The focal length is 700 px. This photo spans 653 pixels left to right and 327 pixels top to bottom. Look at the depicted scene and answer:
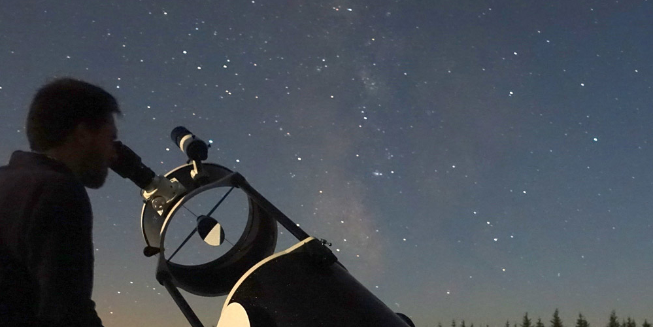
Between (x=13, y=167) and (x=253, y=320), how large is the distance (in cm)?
70

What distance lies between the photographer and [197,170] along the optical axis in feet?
7.53

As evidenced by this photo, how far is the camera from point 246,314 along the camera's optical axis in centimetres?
169

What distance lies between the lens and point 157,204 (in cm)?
229

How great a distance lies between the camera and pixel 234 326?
173 cm

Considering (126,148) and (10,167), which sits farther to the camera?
(126,148)

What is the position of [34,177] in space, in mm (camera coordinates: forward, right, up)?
(1633, -657, -29)

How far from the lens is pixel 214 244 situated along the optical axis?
2335 millimetres

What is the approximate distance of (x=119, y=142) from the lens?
2.24 m

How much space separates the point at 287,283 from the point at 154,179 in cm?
76

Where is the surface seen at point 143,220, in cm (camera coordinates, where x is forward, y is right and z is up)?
(229, -58, -18)

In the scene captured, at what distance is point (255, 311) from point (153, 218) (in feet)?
2.40

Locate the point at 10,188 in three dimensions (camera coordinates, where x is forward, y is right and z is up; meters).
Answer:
(1.64, -0.71, -0.05)

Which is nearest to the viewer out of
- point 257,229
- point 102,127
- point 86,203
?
point 86,203

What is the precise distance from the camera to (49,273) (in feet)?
5.10

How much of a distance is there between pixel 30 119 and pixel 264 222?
0.82m

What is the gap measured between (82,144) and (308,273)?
775mm

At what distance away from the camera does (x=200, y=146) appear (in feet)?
7.64

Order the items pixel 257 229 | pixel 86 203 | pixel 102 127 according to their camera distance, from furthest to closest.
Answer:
pixel 257 229 → pixel 102 127 → pixel 86 203

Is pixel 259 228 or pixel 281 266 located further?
pixel 259 228

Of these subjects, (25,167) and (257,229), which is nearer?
(25,167)

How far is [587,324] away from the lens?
218ft

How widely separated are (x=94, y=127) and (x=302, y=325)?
2.88 feet
